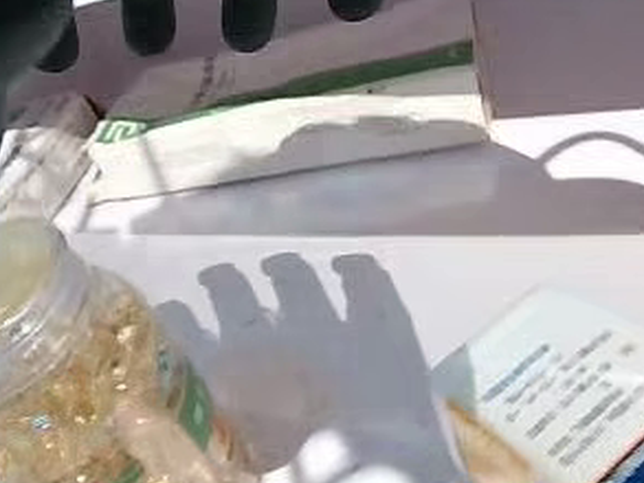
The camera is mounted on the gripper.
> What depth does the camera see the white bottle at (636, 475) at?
12.8 centimetres
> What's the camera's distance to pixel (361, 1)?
14.4 centimetres
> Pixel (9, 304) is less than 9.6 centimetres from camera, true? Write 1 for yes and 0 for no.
0
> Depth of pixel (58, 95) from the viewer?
33.8 centimetres
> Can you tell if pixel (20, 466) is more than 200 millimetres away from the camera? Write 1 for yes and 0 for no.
0
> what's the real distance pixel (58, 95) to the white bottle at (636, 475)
30.6 centimetres
